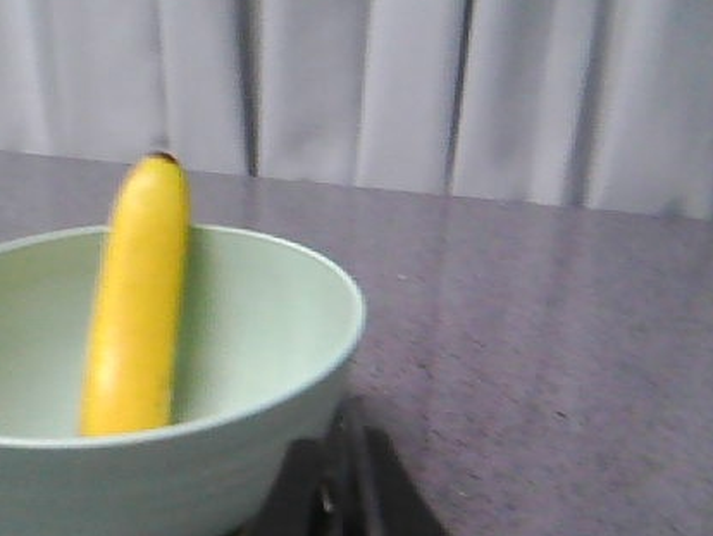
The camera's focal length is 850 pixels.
> Looking at this photo, what's the depth of the surface at <50, 92> (mm)?
857 millimeters
> camera to the surface at <309, 85> distance pls
I need it in mm.
802 millimeters
> How far into the scene is the surface at <50, 100>, counting from the camera (mm)?
860 millimeters
> What's the camera's distance to the surface at <202, 514> (mm)?
296 millimeters
